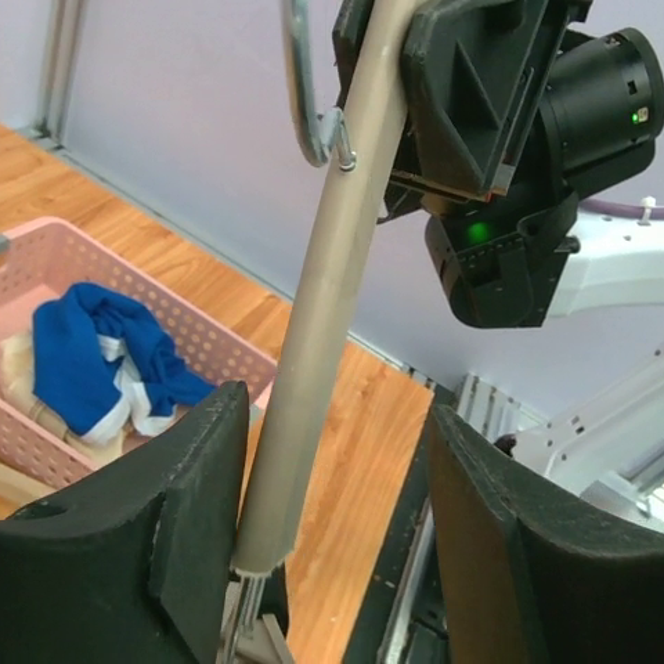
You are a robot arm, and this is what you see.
<question>Which vertical rule-of-thirds line is the cream underwear at column 15, row 370 nearer to: right or left?</question>
<answer>Left.</answer>
<question>The blue underwear at column 82, row 360 should sit in the middle of the final image. Trimming is not allowed, only adding canvas: which side, right or left?</question>
<answer>Left.</answer>
